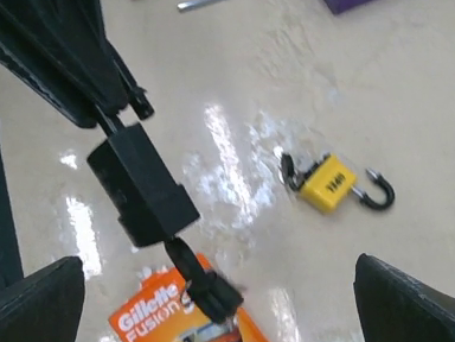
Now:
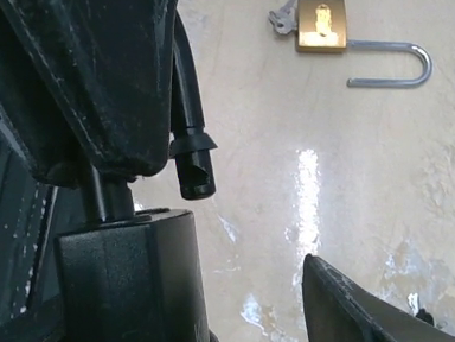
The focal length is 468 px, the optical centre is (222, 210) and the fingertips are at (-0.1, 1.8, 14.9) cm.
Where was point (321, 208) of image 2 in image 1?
[185, 111]
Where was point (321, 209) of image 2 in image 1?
[185, 112]
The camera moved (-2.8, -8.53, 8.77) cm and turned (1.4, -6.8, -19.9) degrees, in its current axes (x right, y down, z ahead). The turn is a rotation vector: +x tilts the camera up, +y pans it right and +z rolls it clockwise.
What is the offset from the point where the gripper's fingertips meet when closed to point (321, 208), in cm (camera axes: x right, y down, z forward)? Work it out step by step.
Match in image 1: (185, 111)
Lens distortion: small
With the camera's turn undone = (185, 111) rotated by (-1.4, 6.8, 19.9) degrees = (273, 125)
Disparity in y = 125 - 208 = -83 px
Pixels from centre = 125 - 210 = -85 px
Depth = (focal length * move down - pixels from centre * move ahead) / disparity = (468 * (-8.53) - (-85) * 8.77) / (-83) = (-3992.04 - (-745.45)) / (-83) = -3246.59 / (-83) = 39.1 cm
Right of the camera = (x - centre x) * depth / focal length = (321 - 222) * 39.1 / 468 = 8.3 cm
Down from the camera = (y - centre y) * depth / focal length = (208 - 210) * 39.1 / 468 = -0.2 cm
From the fingertips = (right, down, depth) - fingertips = (8.3, -0.2, 39.1) - (-0.1, 1.8, 14.9) = (8.4, -2.0, 24.2) cm
Would closing now pinch that exact spot? no
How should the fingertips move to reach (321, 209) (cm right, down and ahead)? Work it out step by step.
Match in image 1: (185, 112)
Lens distortion: small
With the camera's turn undone = (185, 112) rotated by (-1.4, 6.8, 19.9) degrees = (273, 126)
Disparity in y = 126 - 209 = -83 px
Pixels from centre = 126 - 210 = -84 px
Depth = (focal length * move down - pixels from centre * move ahead) / disparity = (468 * (-8.53) - (-84) * 8.77) / (-83) = (-3992.04 - (-736.68)) / (-83) = -3255.36 / (-83) = 39.2 cm
Right of the camera = (x - centre x) * depth / focal length = (321 - 222) * 39.2 / 468 = 8.3 cm
Down from the camera = (y - centre y) * depth / focal length = (209 - 210) * 39.2 / 468 = -0.1 cm
From the fingertips = (right, down, depth) - fingertips = (8.3, -0.1, 39.2) - (-0.1, 1.8, 14.9) = (8.4, -1.9, 24.3) cm
Would closing now pinch that exact spot? no
